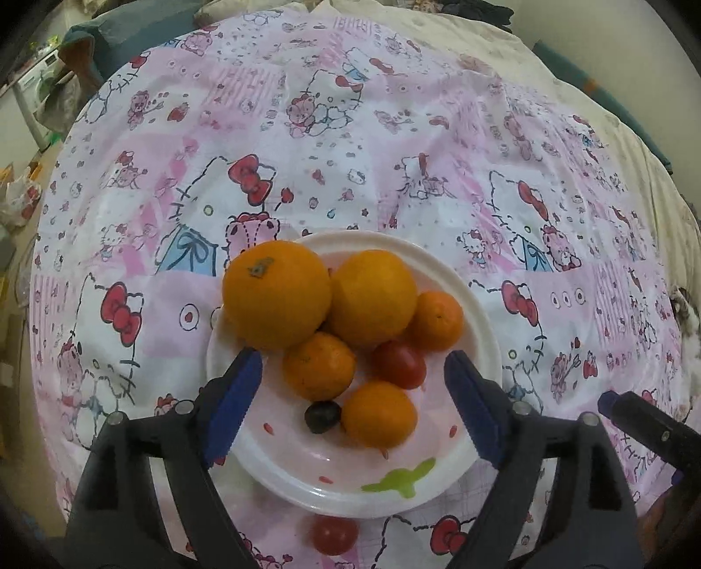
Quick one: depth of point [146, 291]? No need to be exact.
roughly 6 inches
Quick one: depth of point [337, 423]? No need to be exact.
roughly 6 inches
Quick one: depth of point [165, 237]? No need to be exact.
roughly 7 inches
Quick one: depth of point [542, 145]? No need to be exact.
roughly 13 inches
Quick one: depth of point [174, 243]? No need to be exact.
roughly 7 inches
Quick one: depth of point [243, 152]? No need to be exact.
roughly 9 inches
